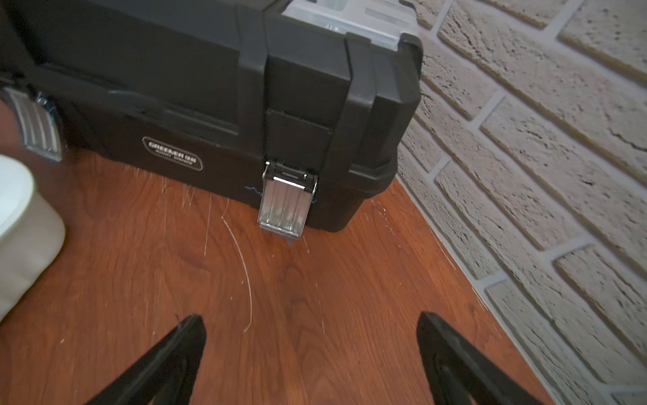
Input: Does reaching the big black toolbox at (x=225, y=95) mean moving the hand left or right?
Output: left
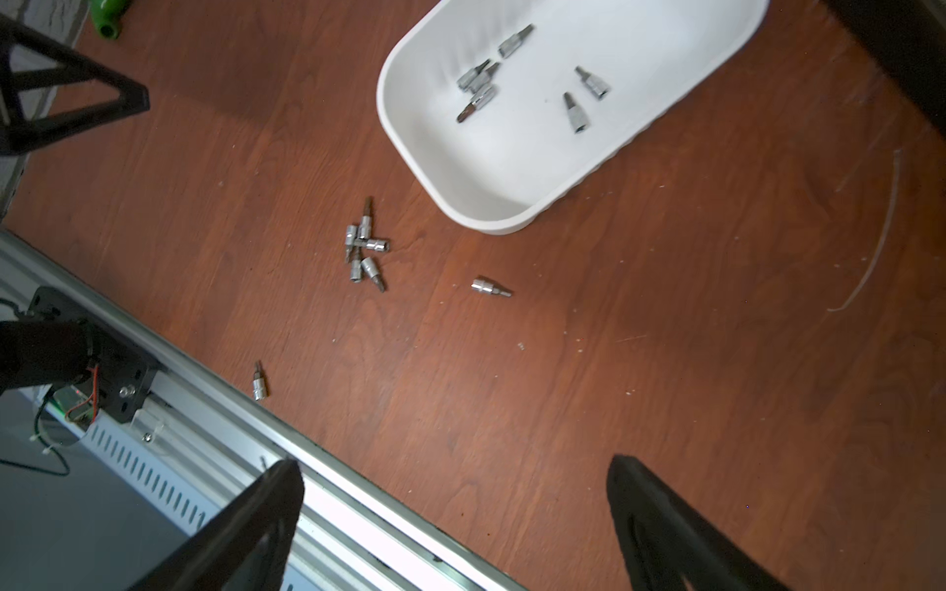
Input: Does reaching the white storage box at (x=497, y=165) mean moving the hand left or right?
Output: right
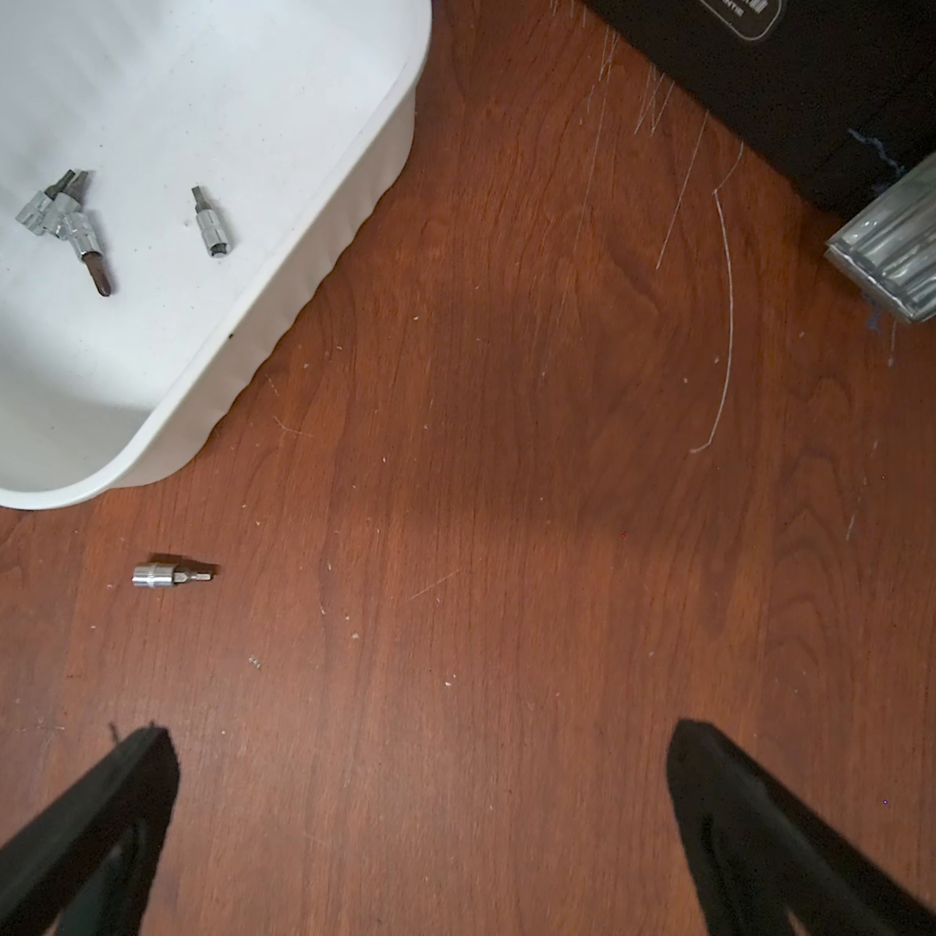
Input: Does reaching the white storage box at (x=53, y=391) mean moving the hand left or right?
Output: left
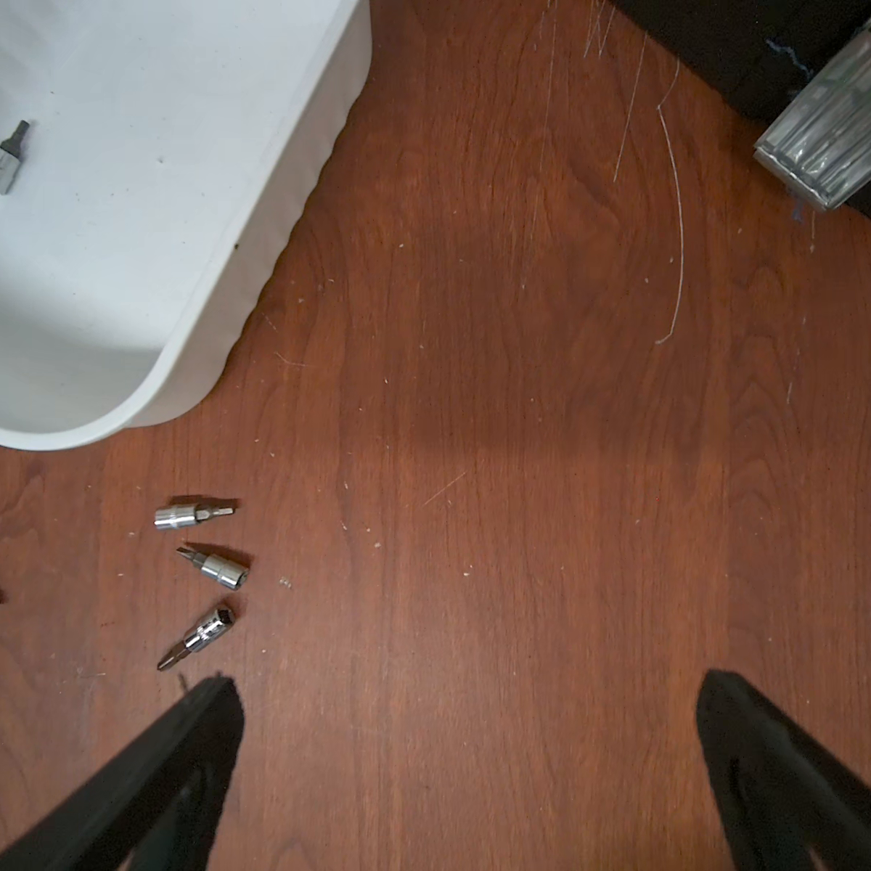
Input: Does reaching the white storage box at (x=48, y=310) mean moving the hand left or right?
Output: left
